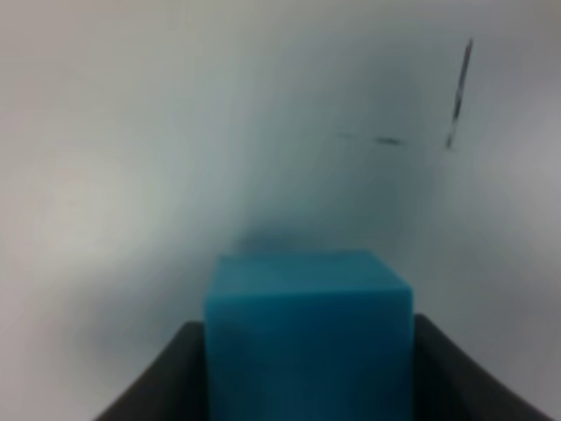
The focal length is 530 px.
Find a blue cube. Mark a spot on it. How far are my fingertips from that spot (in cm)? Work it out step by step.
Where the fingertips would meet: at (299, 349), depth: about 12.0 cm
Blue cube: at (308, 332), depth: about 11.7 cm
Forward = object depth - fingertip depth = 11.7 - 12.0 = -0.3 cm
Right of the fingertips: about 0.2 cm
Down from the fingertips: about -0.4 cm
Total distance = sqrt(forward^2 + right^2 + down^2) = sqrt((-0.3)^2 + 0.2^2 + (-0.4)^2) = 0.5 cm
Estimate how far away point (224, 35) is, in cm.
14.8
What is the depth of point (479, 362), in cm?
11.1
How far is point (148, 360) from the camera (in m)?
0.157
